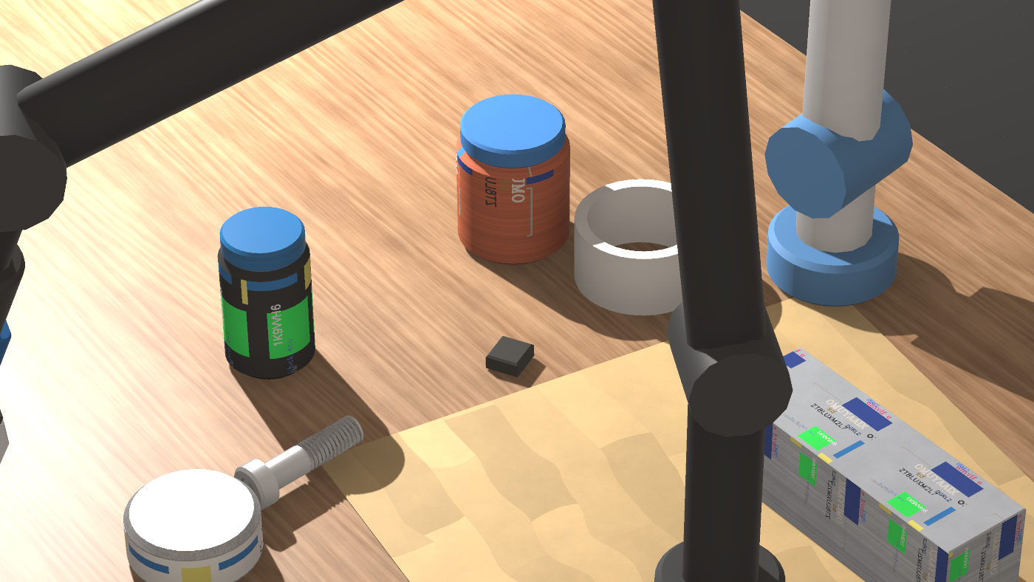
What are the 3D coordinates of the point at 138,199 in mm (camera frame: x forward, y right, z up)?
(2349, -271, 66)

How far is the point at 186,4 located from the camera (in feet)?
8.390

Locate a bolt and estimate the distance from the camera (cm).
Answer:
(298, 459), 207.9 cm

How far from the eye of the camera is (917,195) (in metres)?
2.345

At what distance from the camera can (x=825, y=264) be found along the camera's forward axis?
7.282 feet

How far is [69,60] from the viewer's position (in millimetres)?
2494

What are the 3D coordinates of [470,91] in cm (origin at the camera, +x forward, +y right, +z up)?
(245.7, -3.5, 15.0)

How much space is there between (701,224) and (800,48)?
0.902m

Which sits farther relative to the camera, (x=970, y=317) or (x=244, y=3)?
(x=970, y=317)

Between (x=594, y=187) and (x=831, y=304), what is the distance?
21.7cm

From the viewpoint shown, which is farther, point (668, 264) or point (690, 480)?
point (668, 264)

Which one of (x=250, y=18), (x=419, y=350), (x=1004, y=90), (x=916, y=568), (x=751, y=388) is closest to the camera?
(x=250, y=18)

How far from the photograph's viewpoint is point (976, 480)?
198.5 centimetres

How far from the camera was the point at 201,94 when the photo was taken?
1.665 meters

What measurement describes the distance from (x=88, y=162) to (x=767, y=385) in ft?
2.358

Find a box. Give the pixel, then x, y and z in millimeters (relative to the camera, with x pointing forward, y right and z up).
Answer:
[882,489], at (1980, 221, -120)

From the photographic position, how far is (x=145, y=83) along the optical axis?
1.653 meters

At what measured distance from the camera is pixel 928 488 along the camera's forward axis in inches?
77.94

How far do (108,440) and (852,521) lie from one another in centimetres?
49.1
